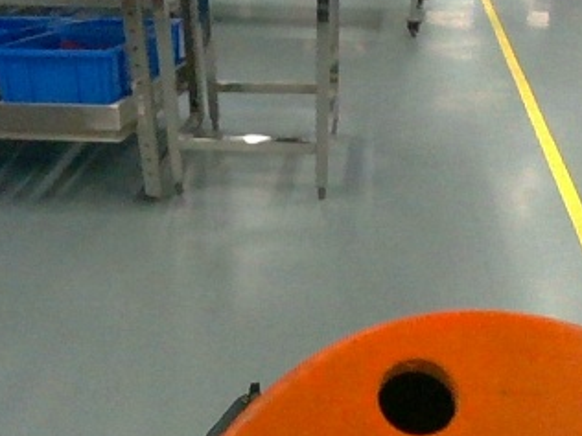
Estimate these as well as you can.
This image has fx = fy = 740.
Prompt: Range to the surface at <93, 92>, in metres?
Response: 2.171 m or so.

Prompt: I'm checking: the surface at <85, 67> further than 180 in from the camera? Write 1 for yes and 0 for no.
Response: 0

